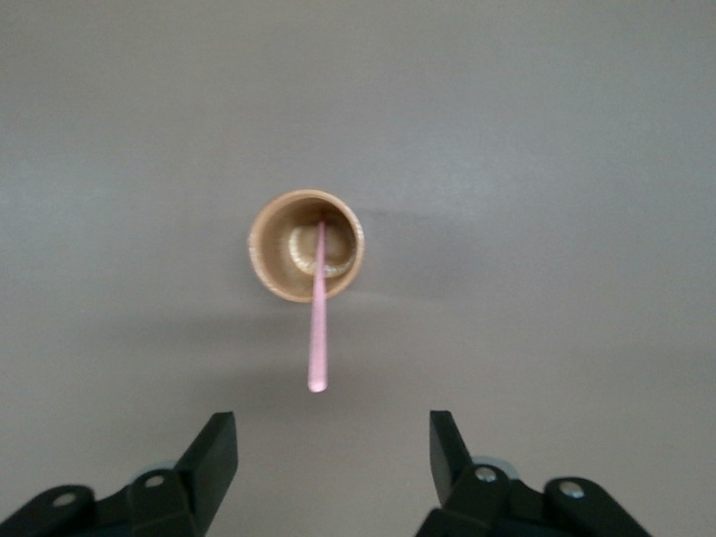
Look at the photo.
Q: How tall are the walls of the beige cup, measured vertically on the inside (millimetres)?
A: 119
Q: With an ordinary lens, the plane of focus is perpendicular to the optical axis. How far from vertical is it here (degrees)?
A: 86
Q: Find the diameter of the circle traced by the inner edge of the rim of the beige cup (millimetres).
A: 73
